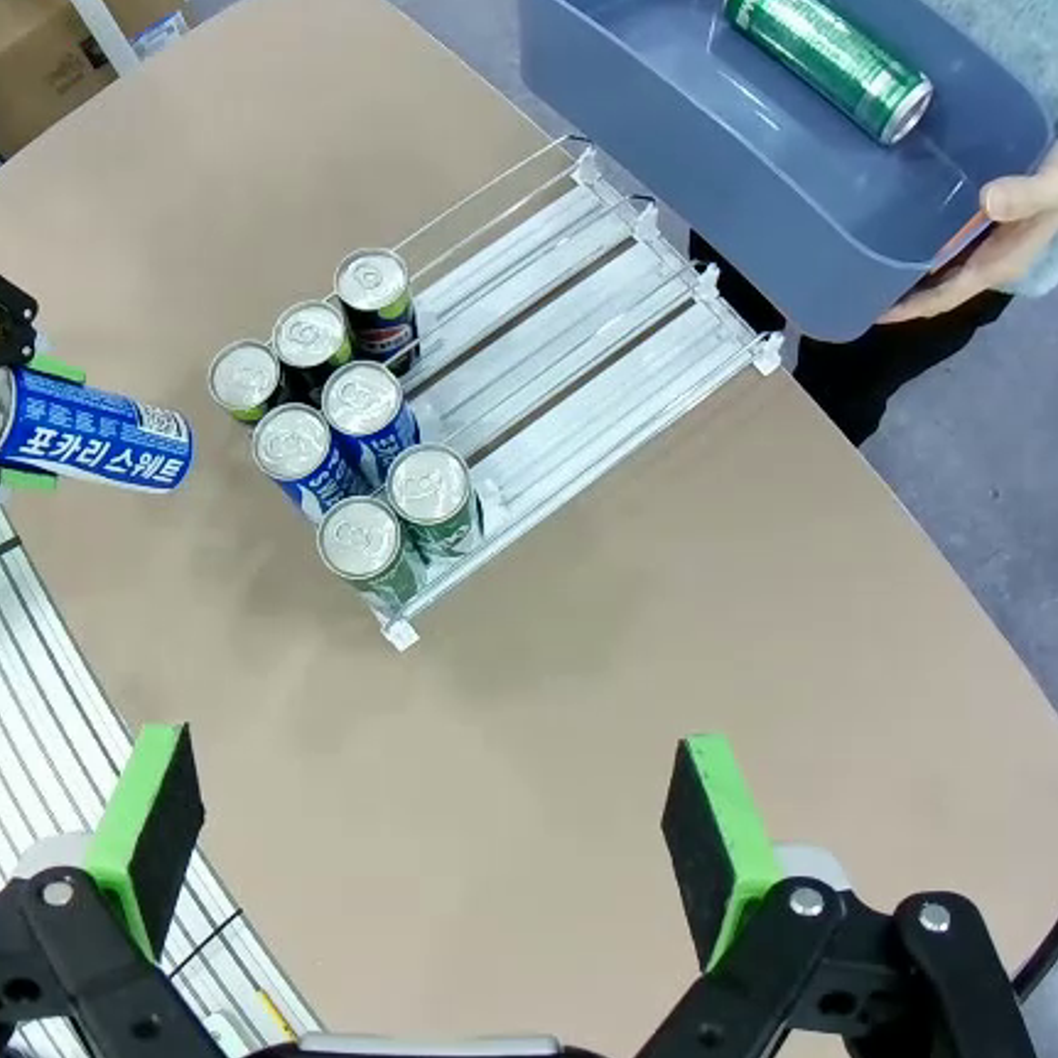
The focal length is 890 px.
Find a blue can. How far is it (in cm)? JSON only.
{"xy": [30, 420], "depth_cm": 41.0}
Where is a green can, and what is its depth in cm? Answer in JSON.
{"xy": [887, 96], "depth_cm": 45.1}
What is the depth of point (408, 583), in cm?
61.1
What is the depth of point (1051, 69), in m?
0.404
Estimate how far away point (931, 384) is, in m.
1.551
